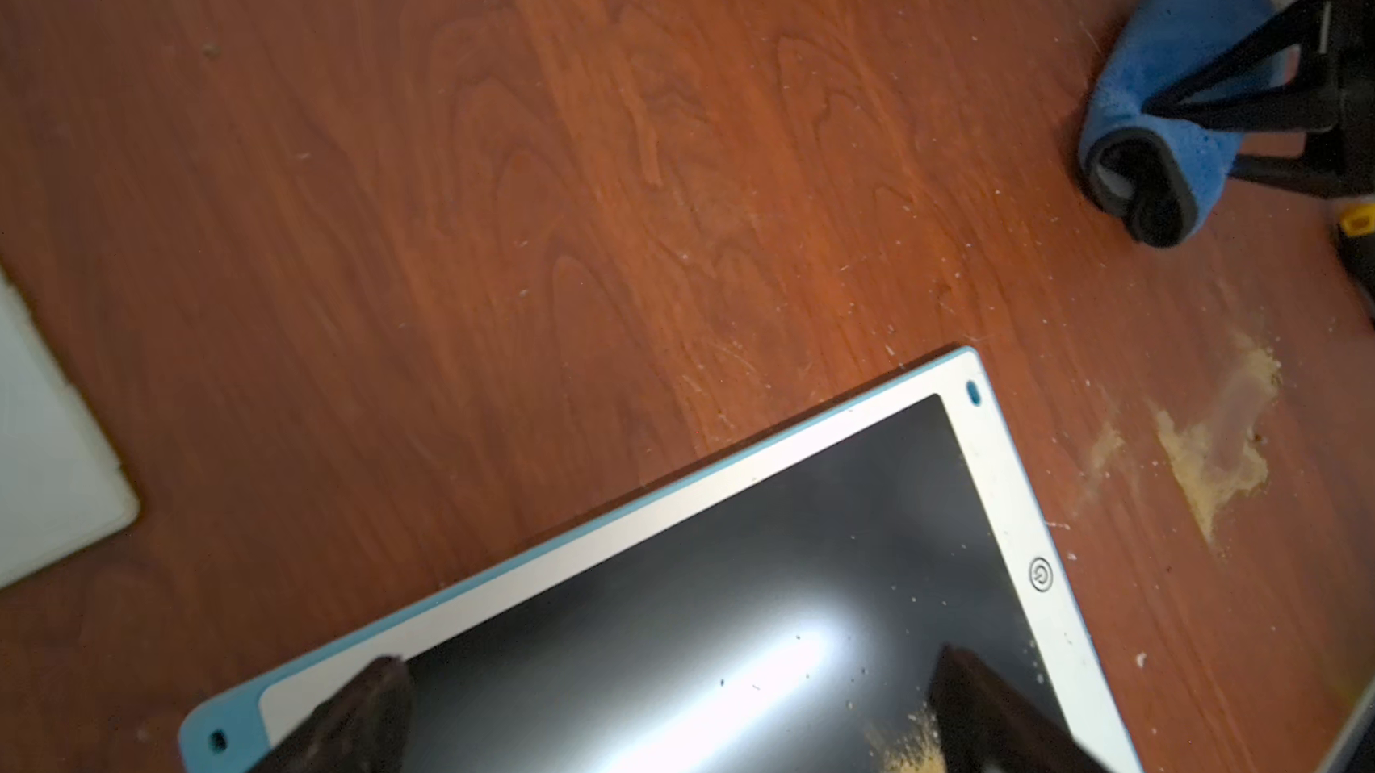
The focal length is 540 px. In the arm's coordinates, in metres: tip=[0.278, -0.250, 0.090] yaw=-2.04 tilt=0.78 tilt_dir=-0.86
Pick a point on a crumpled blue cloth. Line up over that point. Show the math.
Crumpled blue cloth: at (1163, 76)
Where the gripper would land: (590, 604)
Gap right in the picture: about 0.289 m
Gap up in the picture: about 0.229 m
Picture right, in the arm's axes = (cos(yaw), sin(yaw)) = (cos(-2.04), sin(-2.04)) = (-0.452, -0.892)
Picture up, in the arm's axes = (-sin(yaw), cos(yaw)) = (0.892, -0.452)
Move = gap right * picture right + gap up * picture up = 0.289 * (-0.452, -0.892) + 0.229 * (0.892, -0.452) = (0.074, -0.361) m
New position = tip + move = (0.278, -0.250) + (0.074, -0.361) = (0.352, -0.611) m
Length of the move = sqrt(0.074^2 + (-0.361)^2) = 0.369 m
Lined up before the move (within 0.02 m)? 0.369 >= 0.02, so no
